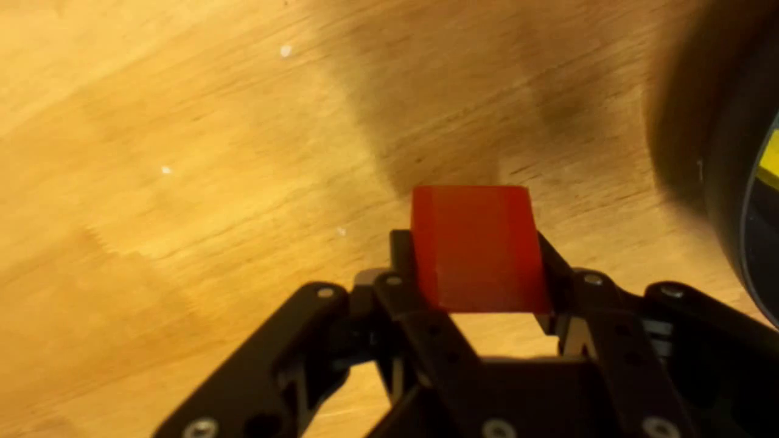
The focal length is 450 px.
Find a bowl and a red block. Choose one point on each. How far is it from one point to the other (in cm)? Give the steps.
Bowl: pixel (726, 176), depth ≈ 14.8 cm
Red block: pixel (478, 243), depth ≈ 14.7 cm
Gap in the image plane ≈ 8.5 cm
Depth gap = 14.8 − 14.7 = 0.1 cm
Total distance = √(gap in the image plane² + depth gap²) = √(8.5² + 0.1²) = 8.5 cm
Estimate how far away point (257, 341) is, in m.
0.097
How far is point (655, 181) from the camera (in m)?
0.208
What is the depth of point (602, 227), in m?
0.221
